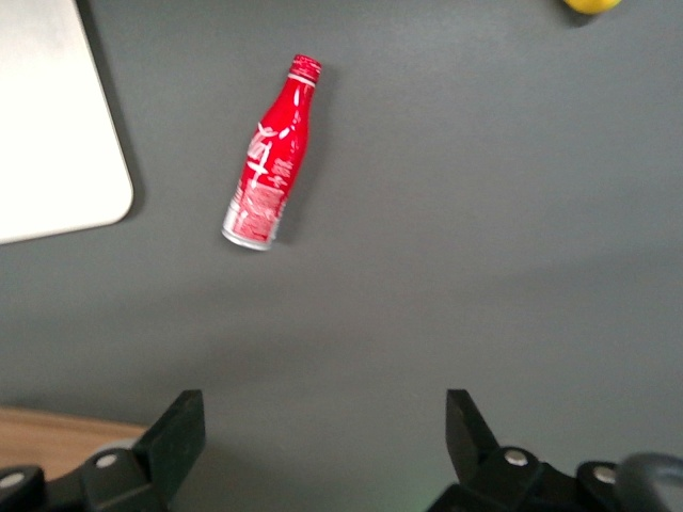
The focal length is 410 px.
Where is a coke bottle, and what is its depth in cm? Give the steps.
Location: (275, 152)
Endpoints: (242, 245), (310, 58)
Size in pixels = sqrt((310 - 242)^2 + (245 - 58)^2) = 199 px
Actual size ≈ 18.8 cm
Depth = focal length * actual size / size in pixels = 410 * 18.8 / 199 = 38.7 cm
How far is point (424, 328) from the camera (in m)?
0.475
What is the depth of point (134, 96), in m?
0.405
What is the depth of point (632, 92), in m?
0.424
